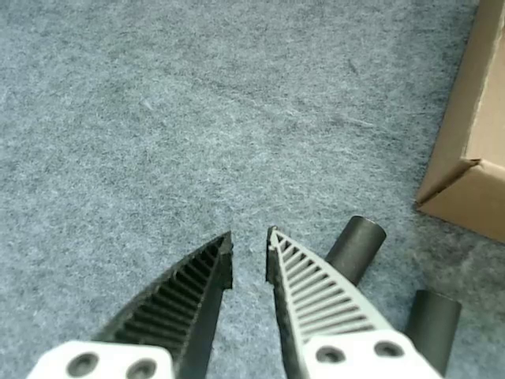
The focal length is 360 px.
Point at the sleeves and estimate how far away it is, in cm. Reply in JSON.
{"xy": [357, 247], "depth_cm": 15.5}
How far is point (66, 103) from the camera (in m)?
0.21
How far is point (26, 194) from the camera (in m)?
0.19
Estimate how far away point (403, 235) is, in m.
0.17
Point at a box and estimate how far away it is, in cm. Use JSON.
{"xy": [473, 158], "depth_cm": 12.6}
